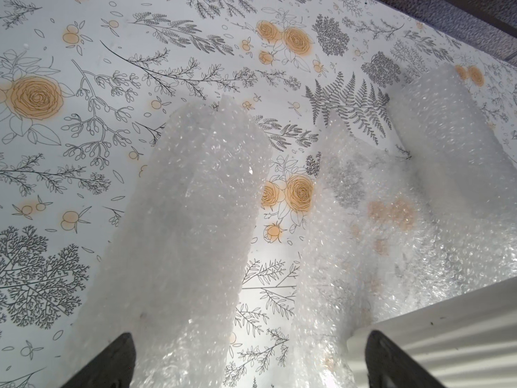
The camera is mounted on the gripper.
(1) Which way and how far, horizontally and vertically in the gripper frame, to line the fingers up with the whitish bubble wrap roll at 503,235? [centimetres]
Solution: right: 27.3 / down: 4.9
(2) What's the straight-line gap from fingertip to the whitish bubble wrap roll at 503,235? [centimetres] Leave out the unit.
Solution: 31.5
